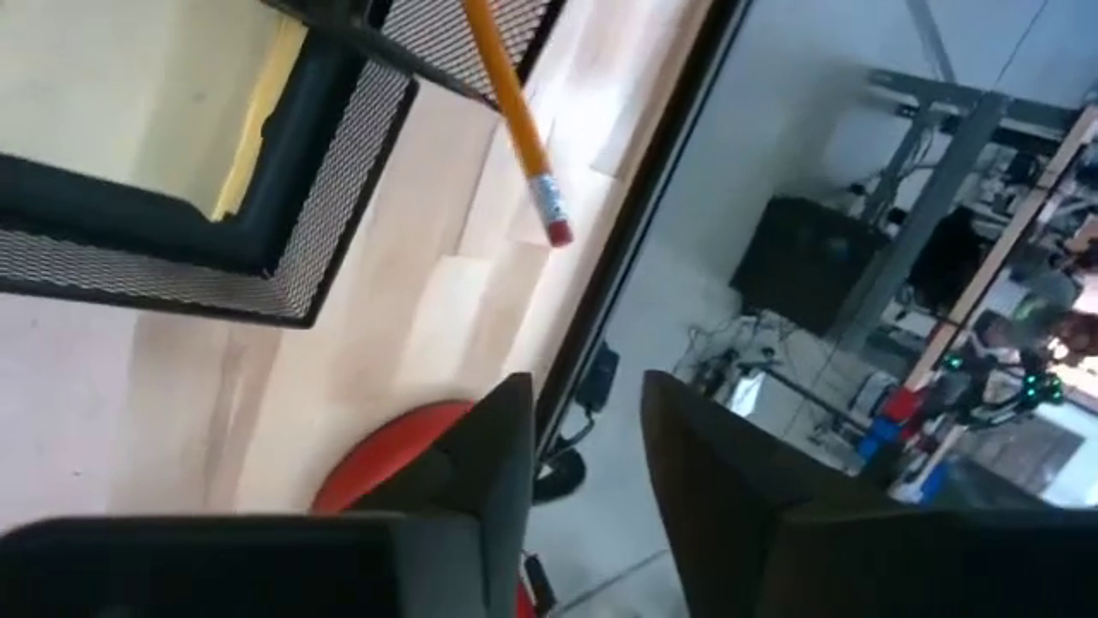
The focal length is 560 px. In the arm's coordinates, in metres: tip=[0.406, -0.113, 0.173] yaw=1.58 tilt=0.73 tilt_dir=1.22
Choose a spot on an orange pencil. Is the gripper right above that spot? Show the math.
Orange pencil: at (489, 31)
Going straight down, the gripper lands at: (284, 160)
Gap right in the picture: about 0.041 m
Gap up in the picture: about 0.053 m
Picture right, in the arm's axes = (cos(yaw), sin(yaw)) = (cos(1.58), sin(1.58)) = (-0.009, 1.000)
Picture up, in the arm's axes = (-sin(yaw), cos(yaw)) = (-1.000, -0.009)
Move = gap right * picture right + gap up * picture up = 0.041 * (-0.009, 1.000) + 0.053 * (-1.000, -0.009) = (-0.053, 0.041) m
Goal = tip + move = (0.406, -0.113) + (-0.053, 0.041) = (0.353, -0.072) m
Length of the move = sqrt((-0.053)^2 + 0.041^2) = 0.067 m
Lined up (within 0.02 m)? 0.067 >= 0.02, so no
